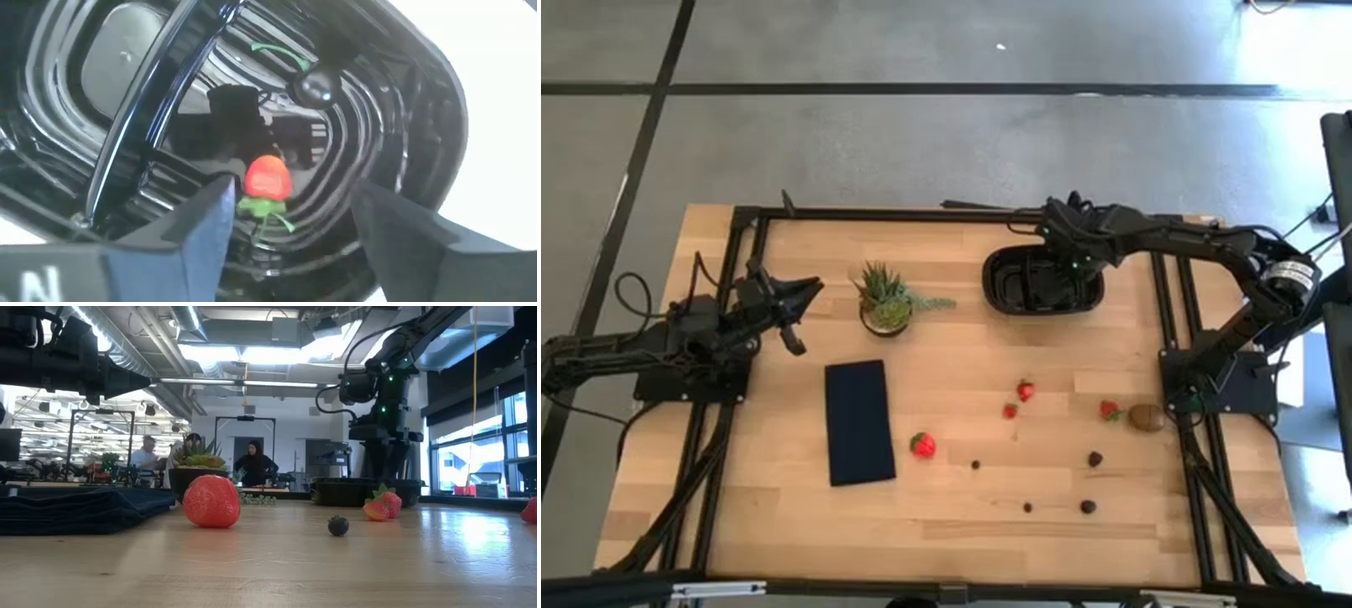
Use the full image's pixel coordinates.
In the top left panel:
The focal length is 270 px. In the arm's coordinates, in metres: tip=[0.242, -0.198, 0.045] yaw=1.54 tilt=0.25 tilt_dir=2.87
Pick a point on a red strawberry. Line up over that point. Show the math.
Red strawberry: pixel (268, 178)
Spot straight below the gripper: (283, 175)
Gap right in the image ≈ -0.008 m
Gap up in the image ≈ 0.000 m
Image right, in the arm's axes = (cos(yaw), sin(yaw)) = (cos(1.54), sin(1.54)) = (0.031, 1.000)
Image up, in the arm's axes = (-sin(yaw), cos(yaw)) = (-1.000, 0.031)
Move = gap right × image right + gap up × image up = -0.008 × (0.031, 1.000) + 0.000 × (-1.000, 0.031) = (0.000, -0.008) m
Goal = tip + move = (0.242, -0.198) + (0.000, -0.008) = (0.242, -0.206) m
Distance to move = √(0.000² + (-0.008)²) = 0.008 m
Lined up before the move (within 0.02 m)? 0.008 < 0.02, so yes
